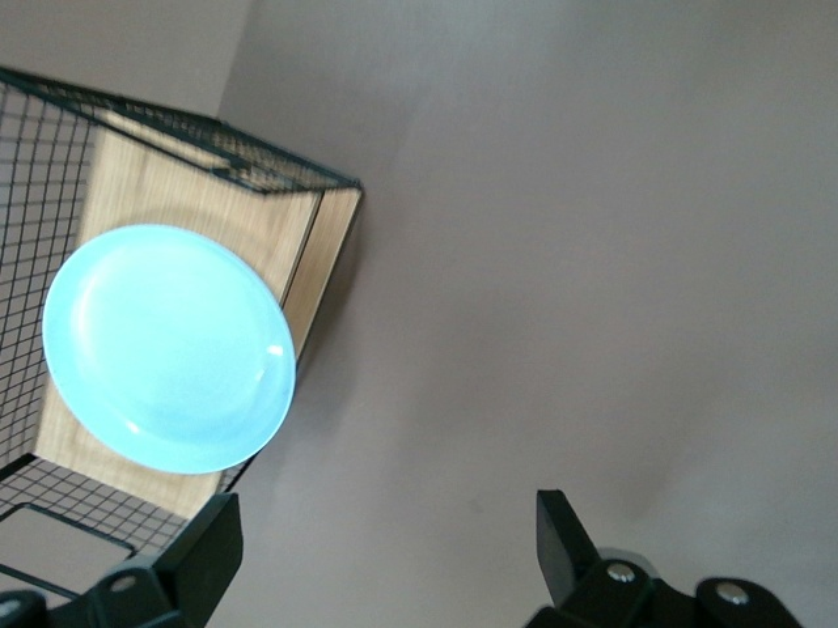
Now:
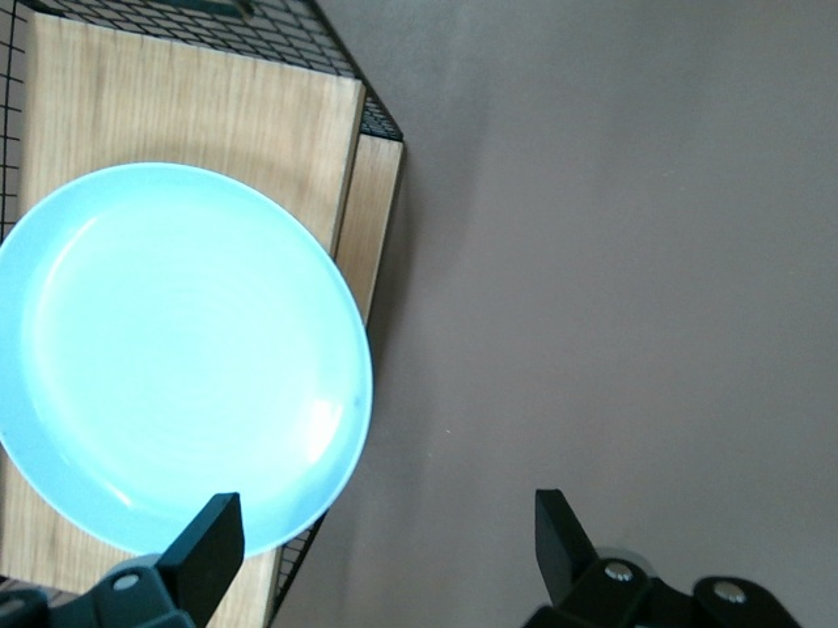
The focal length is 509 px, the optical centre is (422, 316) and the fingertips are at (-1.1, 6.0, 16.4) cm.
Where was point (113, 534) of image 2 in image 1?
[115, 443]
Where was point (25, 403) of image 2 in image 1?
[68, 354]
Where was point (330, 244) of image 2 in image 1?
[283, 290]
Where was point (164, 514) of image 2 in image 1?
[155, 437]
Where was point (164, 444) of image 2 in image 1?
[159, 394]
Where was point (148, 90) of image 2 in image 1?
[176, 173]
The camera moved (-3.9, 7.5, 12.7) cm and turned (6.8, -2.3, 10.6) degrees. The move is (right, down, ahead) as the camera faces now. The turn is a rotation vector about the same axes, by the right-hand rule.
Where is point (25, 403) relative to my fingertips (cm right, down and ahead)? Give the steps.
Same point in image 1: (68, 354)
Lens distortion: small
Without the rotation = (68, 354) rotated by (-6.8, 2.3, -10.6) degrees = (108, 476)
Disparity in x = 108 - 25 = 83 px
Pixels from centre = 108 - 422 = -314 px
Depth = (focal length * move right - pixels from centre * move ahead) / disparity = (509 * (-3.9) - (-314) * 12.7) / 83 = (-1985.1 - (-3987.8)) / 83 = 2002.7 / 83 = 24.1 cm
Right of the camera ~ -19.1 cm
Down from the camera ~ 4.2 cm
From the fingertips = (right, down, depth) - fingertips = (-19.1, 4.2, 24.1) - (-1.1, 6.0, 16.4) = (-18.0, -1.8, 7.7) cm
Would closing now pinch that exact spot? no
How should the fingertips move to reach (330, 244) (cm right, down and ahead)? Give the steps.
Same point in image 1: (283, 290)
Lens distortion: small
Without the rotation = (283, 290) rotated by (-6.8, 2.3, -10.6) degrees = (307, 374)
Disparity in y = 374 - 244 = 130 px
Pixels from centre = 374 - 316 = 58 px
Depth = (focal length * move down - pixels from centre * move ahead) / disparity = (509 * 7.5 - 58 * 12.7) / 130 = (3817.5 - 736.6) / 130 = 3080.9 / 130 = 23.7 cm
Right of the camera = (x - centre x) * depth / focal length = (330 - 422) * 23.7 / 509 = -4.3 cm
Down from the camera = (y - centre y) * depth / focal length = (244 - 316) * 23.7 / 509 = -3.4 cm
From the fingertips = (right, down, depth) - fingertips = (-4.3, -3.4, 23.7) - (-1.1, 6.0, 16.4) = (-3.2, -9.4, 7.3) cm
Would closing now pinch that exact spot? no
